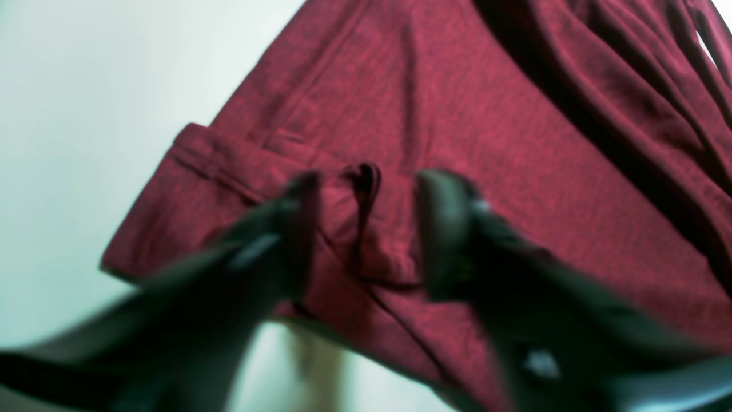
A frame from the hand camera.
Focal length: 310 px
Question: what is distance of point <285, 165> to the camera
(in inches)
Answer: 5 inches

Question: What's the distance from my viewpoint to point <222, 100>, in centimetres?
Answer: 14 centimetres

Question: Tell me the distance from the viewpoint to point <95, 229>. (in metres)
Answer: 0.12 metres

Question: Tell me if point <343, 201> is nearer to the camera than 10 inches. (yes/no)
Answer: Yes

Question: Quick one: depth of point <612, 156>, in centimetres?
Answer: 19 centimetres

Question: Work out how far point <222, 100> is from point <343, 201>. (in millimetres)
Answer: 71 millimetres

